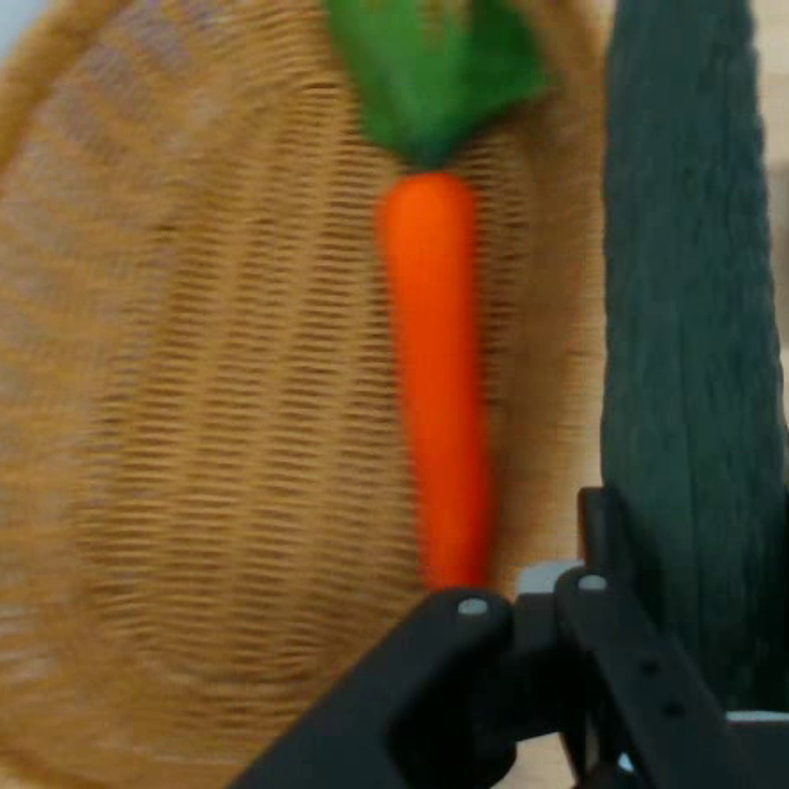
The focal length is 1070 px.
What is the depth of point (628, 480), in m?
0.183
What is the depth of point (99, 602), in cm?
42.3
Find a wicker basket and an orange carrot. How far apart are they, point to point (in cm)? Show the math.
Wicker basket: pixel (188, 540), depth ≈ 43.0 cm
Orange carrot: pixel (428, 216), depth ≈ 41.8 cm
Gap across the image ≈ 16.0 cm
Depth gap = 43.0 − 41.8 = 1.2 cm
Total distance = √(gap across the image² + depth gap²) = √(16.0² + 1.2²) = 16.0 cm
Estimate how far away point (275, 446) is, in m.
0.438
